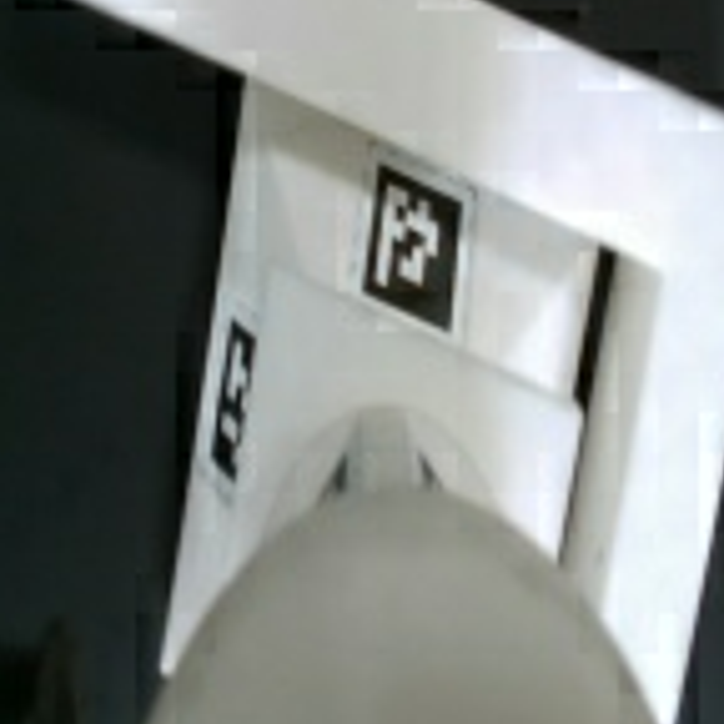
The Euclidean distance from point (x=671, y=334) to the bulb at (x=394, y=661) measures 11.2cm.
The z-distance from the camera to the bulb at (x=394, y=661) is 7.3cm.
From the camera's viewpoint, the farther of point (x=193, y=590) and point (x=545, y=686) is point (x=193, y=590).
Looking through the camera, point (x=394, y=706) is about 7.1cm away.
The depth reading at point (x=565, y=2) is 18.6cm.
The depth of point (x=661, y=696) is 17.3cm.
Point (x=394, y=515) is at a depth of 8.1cm.
